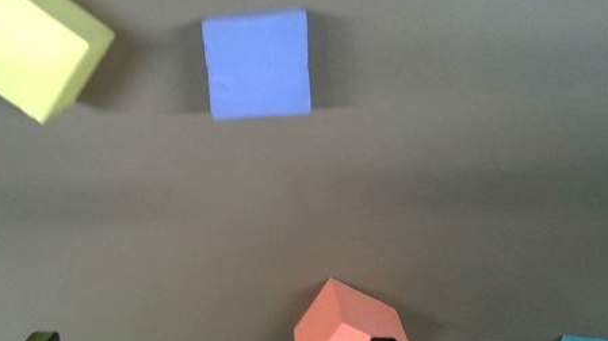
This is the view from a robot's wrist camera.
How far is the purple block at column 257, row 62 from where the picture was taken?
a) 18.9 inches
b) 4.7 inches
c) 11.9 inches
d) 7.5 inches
c
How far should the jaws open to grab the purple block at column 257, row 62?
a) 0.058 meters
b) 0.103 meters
a
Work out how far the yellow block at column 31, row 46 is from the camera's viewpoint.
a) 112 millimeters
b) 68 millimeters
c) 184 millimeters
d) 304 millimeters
d
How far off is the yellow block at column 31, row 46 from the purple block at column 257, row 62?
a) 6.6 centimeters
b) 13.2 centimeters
b
